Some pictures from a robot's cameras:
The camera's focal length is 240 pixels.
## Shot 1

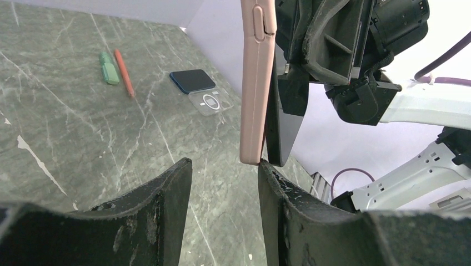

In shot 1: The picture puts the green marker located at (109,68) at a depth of 47.1cm.
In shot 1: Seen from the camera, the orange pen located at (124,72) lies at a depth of 49.7cm.
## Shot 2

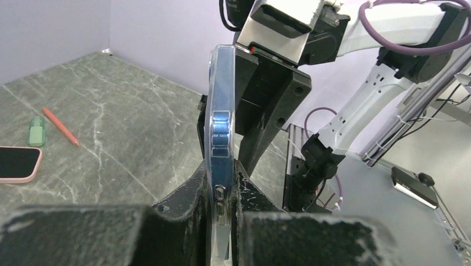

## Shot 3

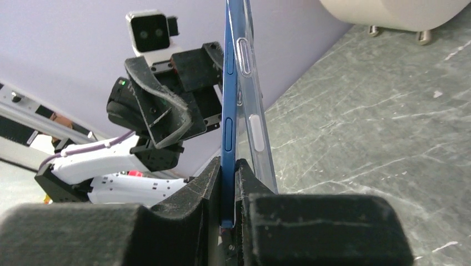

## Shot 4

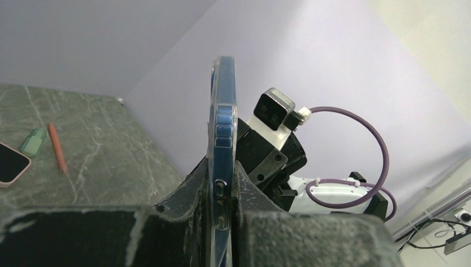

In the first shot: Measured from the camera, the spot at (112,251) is 5.7cm away.
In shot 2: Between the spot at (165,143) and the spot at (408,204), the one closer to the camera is the spot at (165,143).
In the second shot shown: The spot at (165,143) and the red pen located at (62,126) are 21.7cm apart.
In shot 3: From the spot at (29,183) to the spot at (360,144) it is 351.3cm.
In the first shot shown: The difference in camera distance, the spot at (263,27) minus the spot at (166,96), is -46.5cm.
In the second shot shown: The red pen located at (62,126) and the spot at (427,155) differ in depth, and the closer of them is the red pen located at (62,126).
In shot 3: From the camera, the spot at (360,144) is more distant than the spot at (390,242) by 40.0cm.
